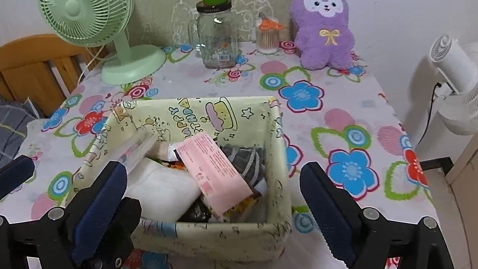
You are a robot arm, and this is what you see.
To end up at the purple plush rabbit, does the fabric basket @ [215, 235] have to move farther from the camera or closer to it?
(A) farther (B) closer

(A)

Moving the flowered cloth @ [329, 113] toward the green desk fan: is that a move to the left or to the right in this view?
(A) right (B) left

(B)

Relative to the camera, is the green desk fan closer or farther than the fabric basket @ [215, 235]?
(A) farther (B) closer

(A)

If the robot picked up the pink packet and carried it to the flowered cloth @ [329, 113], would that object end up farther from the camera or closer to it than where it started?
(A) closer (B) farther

(B)

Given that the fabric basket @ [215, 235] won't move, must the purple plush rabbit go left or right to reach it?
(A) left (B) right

(A)

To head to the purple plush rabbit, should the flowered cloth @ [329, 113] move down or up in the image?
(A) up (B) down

(A)

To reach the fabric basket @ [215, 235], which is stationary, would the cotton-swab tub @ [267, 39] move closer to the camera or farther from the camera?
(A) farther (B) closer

(B)

